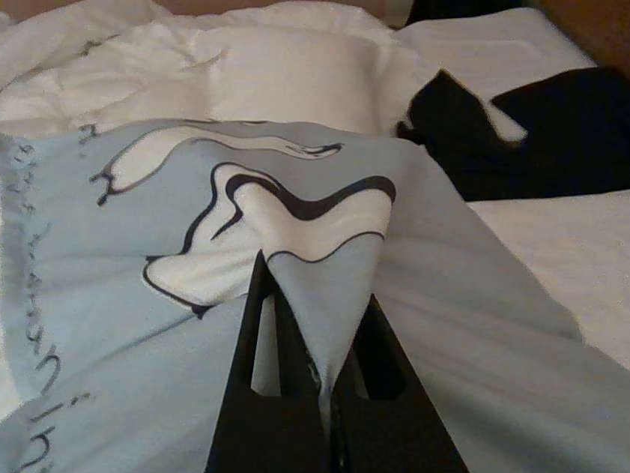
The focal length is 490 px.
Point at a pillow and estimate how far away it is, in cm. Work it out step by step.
Location: (291, 73)
Endpoints: (210, 69), (374, 85)
Size in pixels = √((374 − 210)² + (85 − 69)²) = 165 px
Real size ≈ 37.1 cm
Depth = focal length × real size ÷ size in pixels = 490 × 37.1 ÷ 165 = 110.2 cm
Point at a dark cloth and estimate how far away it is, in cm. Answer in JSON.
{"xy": [584, 152], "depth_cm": 89.5}
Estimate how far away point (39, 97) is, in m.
1.243
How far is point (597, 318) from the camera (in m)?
0.625
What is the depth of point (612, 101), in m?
0.943
